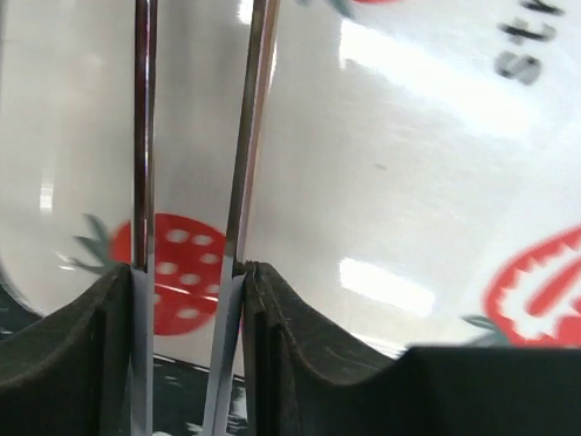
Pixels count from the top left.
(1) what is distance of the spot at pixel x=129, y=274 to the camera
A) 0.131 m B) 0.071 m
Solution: A
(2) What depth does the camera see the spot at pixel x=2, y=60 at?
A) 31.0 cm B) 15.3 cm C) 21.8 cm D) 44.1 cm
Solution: B
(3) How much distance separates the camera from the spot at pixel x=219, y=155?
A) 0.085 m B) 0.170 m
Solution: B
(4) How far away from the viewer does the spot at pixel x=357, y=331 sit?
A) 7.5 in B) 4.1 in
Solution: A
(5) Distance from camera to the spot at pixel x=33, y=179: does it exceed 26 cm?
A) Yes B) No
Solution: B
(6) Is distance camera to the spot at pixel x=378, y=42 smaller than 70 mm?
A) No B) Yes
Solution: A
